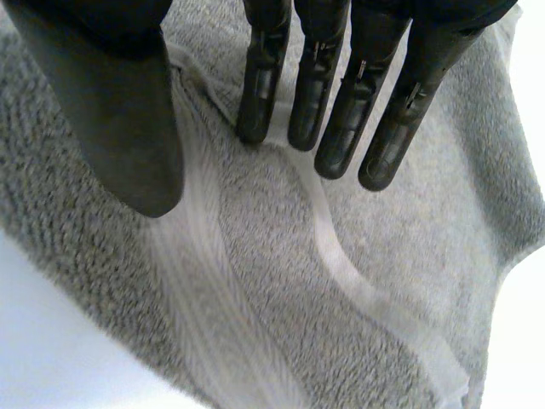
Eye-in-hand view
<question>Which one is more distant from the lens: pixel <366, 264> or pixel <222, 204>? Reply in plain English.</question>
<answer>Of the two, pixel <366, 264> and pixel <222, 204>, the farther is pixel <366, 264>.</answer>
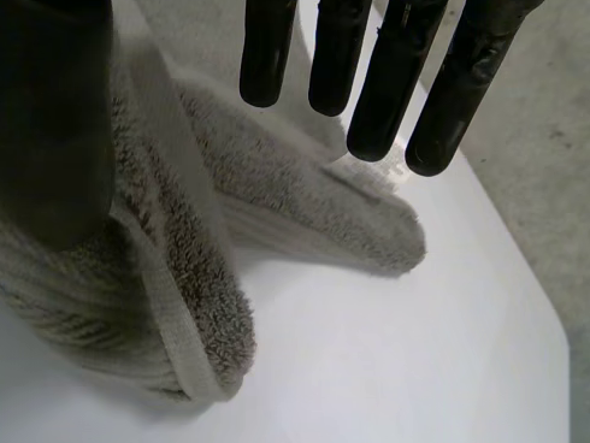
<question>Which one is more distant from the lens: pixel <234, 27> or pixel <577, 432>? Reply in plain English.</question>
<answer>Of the two, pixel <234, 27> and pixel <577, 432>, the farther is pixel <577, 432>.</answer>
